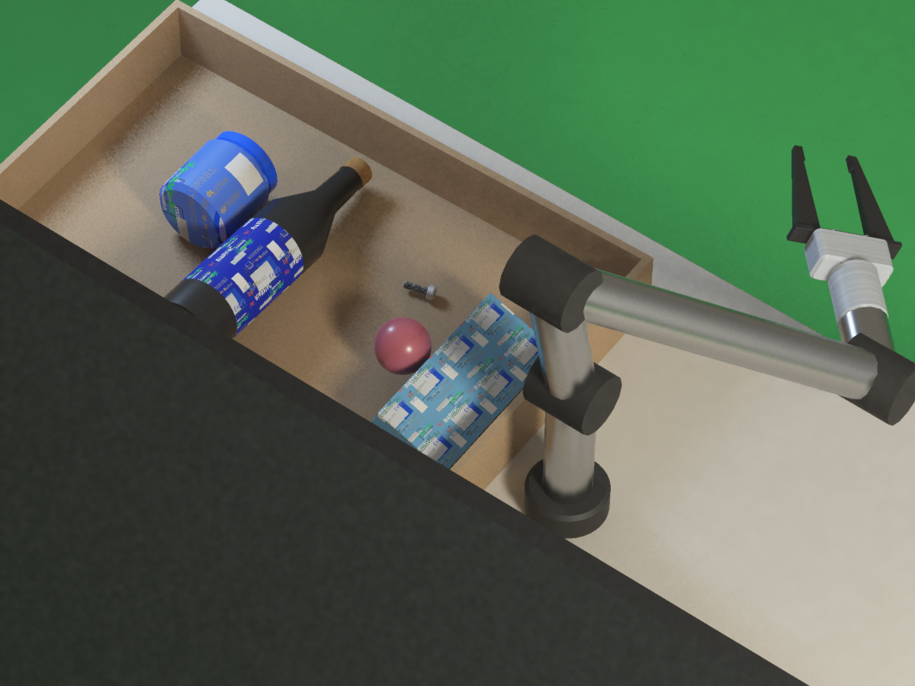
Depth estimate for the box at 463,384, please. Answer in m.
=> 3.85
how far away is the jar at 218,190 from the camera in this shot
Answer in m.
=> 3.97
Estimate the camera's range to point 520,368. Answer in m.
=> 3.88
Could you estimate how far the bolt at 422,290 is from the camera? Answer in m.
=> 3.98
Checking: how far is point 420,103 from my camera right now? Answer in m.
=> 5.10
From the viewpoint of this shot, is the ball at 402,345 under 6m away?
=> Yep
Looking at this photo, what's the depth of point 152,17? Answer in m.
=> 5.19
